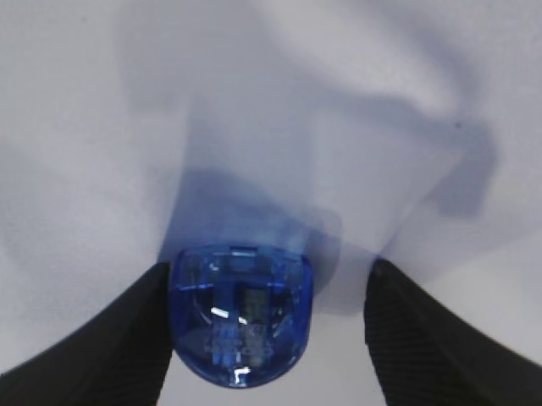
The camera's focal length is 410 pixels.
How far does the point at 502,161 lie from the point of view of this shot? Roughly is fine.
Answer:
10 centimetres
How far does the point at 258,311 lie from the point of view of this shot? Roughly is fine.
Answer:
10 centimetres
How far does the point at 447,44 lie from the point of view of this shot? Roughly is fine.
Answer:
9 centimetres
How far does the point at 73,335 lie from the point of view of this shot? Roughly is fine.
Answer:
8 centimetres
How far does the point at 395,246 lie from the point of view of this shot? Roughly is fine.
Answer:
11 centimetres
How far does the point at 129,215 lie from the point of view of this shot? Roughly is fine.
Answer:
11 centimetres
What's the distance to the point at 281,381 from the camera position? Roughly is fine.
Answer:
14 centimetres
